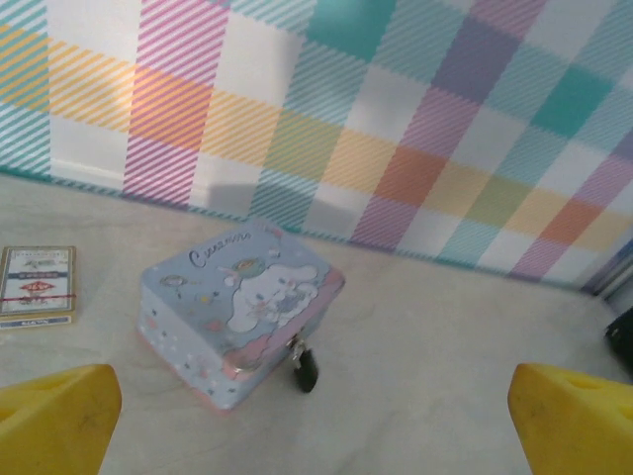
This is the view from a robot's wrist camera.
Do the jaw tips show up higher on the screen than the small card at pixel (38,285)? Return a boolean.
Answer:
False.
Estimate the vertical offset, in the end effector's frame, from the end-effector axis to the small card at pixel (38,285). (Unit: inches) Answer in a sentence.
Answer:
The TCP, moving up or down in the gripper's frame to center on the small card at pixel (38,285), needs to go 4.6in down.
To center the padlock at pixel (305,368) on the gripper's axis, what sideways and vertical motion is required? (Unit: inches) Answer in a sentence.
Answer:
To line the gripper up with the padlock at pixel (305,368) in its own frame, it should move 0.2in to the left and 8.1in down.
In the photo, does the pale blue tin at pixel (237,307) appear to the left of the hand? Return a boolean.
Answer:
True
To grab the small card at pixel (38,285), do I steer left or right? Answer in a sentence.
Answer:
To reach the small card at pixel (38,285), the hand has to go left.
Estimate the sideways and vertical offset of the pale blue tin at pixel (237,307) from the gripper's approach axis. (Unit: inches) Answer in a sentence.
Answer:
The alignment correction needed for the pale blue tin at pixel (237,307) in the end effector's frame is 2.5in to the left and 5.1in down.
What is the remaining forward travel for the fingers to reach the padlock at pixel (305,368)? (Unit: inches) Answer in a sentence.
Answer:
The gripper's remaining advance to be level with the padlock at pixel (305,368) is 8.4in.
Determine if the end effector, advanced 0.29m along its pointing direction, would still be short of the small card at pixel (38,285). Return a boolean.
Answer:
False
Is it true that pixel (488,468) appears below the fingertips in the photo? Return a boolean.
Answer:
True.
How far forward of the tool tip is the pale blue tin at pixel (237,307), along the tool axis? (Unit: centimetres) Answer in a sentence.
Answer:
The axial distance from the jaws to the pale blue tin at pixel (237,307) is 21.0cm.
